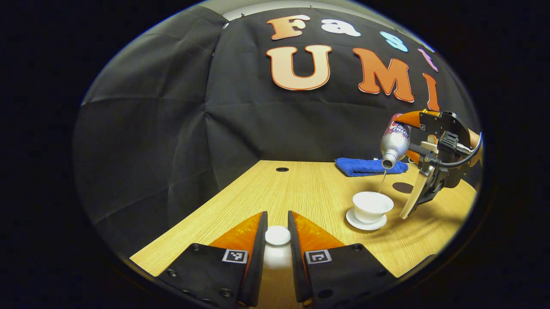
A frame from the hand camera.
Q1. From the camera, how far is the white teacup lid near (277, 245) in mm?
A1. 89

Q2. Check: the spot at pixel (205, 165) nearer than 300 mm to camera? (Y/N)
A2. N

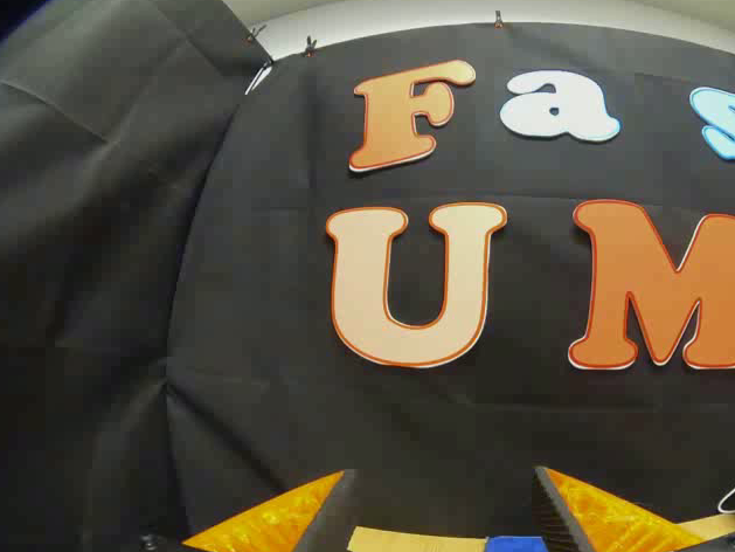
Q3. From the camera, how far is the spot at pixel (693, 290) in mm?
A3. 433

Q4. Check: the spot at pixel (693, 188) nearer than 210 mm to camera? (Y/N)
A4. N

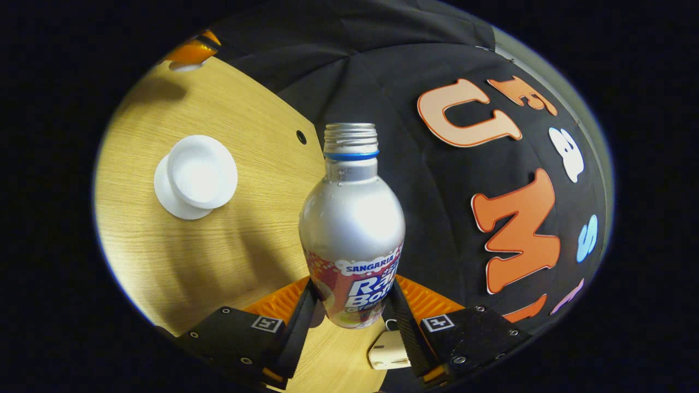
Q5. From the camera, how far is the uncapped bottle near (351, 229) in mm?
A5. 74

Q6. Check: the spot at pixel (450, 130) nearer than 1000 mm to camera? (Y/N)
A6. Y

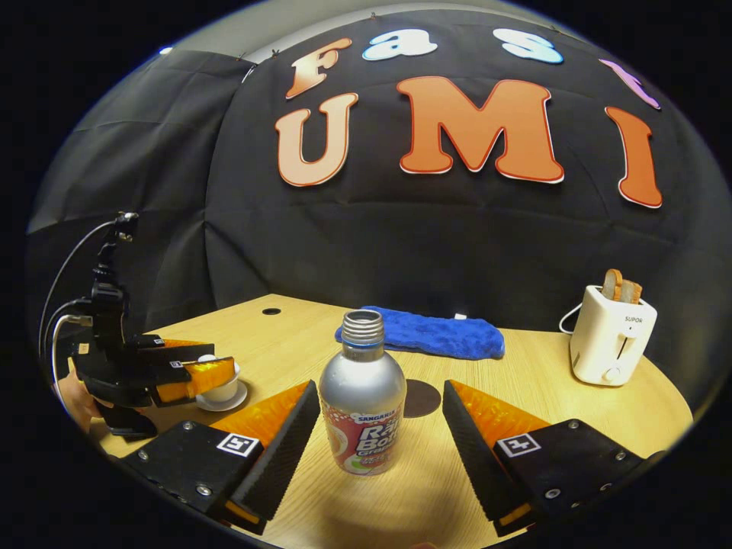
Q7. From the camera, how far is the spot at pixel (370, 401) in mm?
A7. 128

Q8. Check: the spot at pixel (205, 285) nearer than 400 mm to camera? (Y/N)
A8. N

